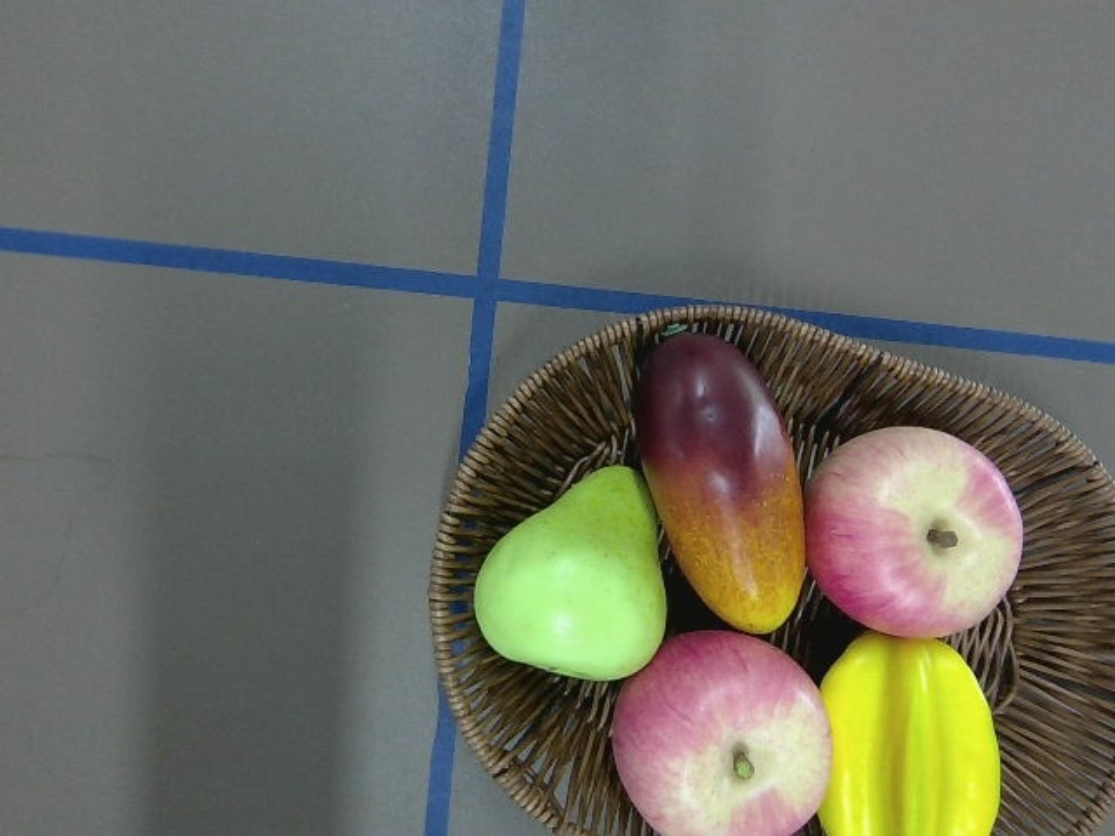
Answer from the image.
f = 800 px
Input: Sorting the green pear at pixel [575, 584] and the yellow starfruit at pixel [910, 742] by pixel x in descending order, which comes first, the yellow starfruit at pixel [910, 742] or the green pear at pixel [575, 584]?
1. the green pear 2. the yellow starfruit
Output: 2
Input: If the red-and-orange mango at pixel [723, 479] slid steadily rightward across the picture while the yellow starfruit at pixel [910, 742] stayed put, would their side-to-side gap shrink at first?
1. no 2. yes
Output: 2
